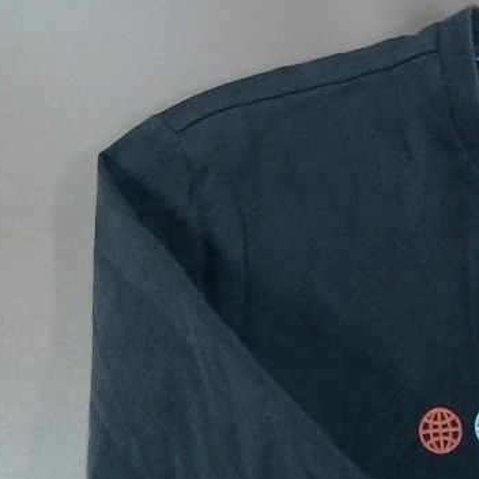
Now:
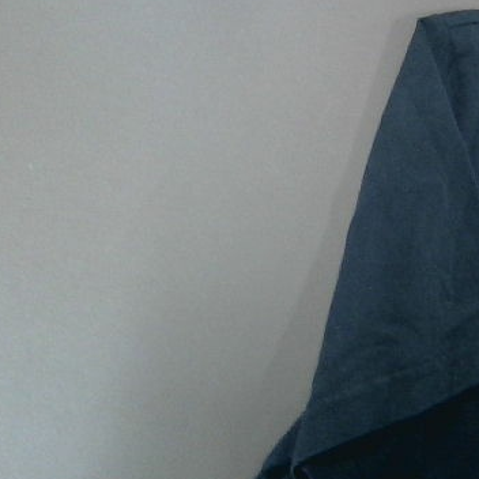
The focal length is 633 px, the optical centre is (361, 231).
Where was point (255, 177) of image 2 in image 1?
out of view
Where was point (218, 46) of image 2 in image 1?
out of view
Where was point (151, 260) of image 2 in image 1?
out of view
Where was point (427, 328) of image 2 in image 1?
out of view
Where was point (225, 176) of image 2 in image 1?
out of view
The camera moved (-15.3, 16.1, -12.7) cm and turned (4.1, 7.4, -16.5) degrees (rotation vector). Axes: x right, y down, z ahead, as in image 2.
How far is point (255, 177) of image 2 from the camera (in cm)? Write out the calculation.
Match in image 1: out of view, so can't triangulate
Estimated depth ≈ 31.4 cm
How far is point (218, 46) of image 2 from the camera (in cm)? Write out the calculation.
Match in image 1: out of view, so can't triangulate
Estimated depth ≈ 32.0 cm
